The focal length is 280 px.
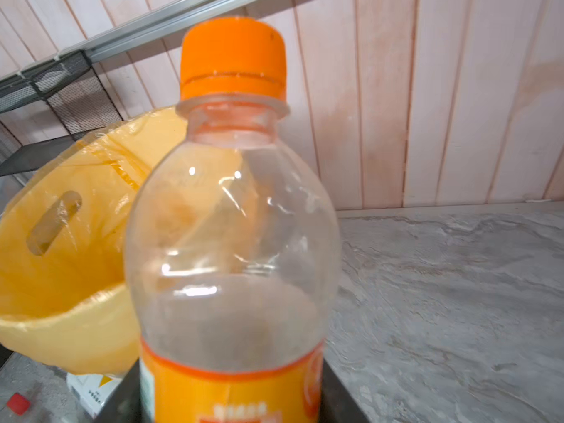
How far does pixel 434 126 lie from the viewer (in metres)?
0.47

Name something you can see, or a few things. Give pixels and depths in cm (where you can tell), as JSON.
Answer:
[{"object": "bin", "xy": [48, 279], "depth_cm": 26.6}, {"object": "clear orange-capped bottle", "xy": [234, 241]}]

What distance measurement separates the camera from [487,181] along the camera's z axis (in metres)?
0.52

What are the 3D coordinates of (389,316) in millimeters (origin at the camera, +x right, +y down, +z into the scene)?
(140, 133, 419)

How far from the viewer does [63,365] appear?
176mm

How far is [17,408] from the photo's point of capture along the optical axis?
14.97 inches

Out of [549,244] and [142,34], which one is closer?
[142,34]

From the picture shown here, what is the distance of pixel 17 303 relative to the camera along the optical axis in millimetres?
208

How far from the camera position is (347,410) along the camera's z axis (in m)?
0.07

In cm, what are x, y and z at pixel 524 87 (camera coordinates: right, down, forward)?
(30.1, -14.8, 42.0)

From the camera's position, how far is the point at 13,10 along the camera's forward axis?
0.39 meters

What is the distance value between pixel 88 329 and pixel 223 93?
16.0cm

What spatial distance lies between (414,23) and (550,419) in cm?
42.0

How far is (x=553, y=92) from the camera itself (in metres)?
0.42

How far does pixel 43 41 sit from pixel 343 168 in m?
0.58

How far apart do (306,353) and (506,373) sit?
0.39m

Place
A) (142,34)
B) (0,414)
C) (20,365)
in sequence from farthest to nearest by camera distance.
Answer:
1. (20,365)
2. (0,414)
3. (142,34)

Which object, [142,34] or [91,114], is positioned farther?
[91,114]
